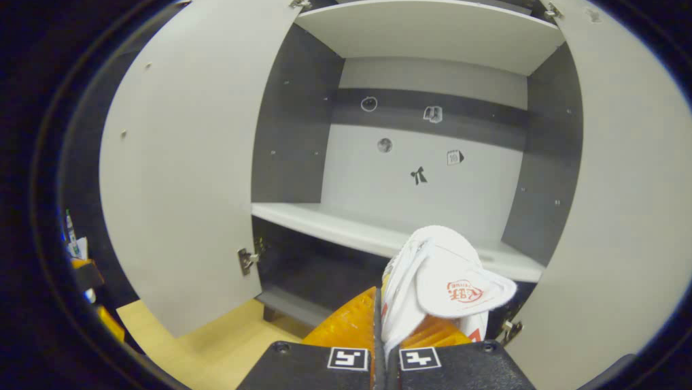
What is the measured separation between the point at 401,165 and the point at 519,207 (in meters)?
0.297

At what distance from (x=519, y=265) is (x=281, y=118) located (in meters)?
0.497

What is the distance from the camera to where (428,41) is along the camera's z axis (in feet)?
1.123

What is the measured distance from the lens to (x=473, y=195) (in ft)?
1.437

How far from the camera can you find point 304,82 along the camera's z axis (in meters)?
0.420

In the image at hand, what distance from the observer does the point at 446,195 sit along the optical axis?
0.470m

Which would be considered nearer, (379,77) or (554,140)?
(554,140)

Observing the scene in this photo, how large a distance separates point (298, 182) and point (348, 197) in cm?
14.7

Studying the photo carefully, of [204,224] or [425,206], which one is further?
[425,206]

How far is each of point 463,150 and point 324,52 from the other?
0.442 m

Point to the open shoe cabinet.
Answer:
(421, 29)

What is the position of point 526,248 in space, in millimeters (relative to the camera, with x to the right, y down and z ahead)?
(309, 104, 270)

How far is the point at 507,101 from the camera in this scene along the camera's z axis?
35.7 centimetres

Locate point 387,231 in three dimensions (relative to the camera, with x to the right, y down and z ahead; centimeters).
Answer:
(7.1, 7.1, 36.9)

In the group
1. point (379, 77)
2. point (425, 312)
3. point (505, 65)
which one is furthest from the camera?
point (379, 77)

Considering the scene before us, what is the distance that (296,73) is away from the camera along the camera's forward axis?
38.7cm

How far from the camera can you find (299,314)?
13.60 inches

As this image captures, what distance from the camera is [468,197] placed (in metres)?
0.445
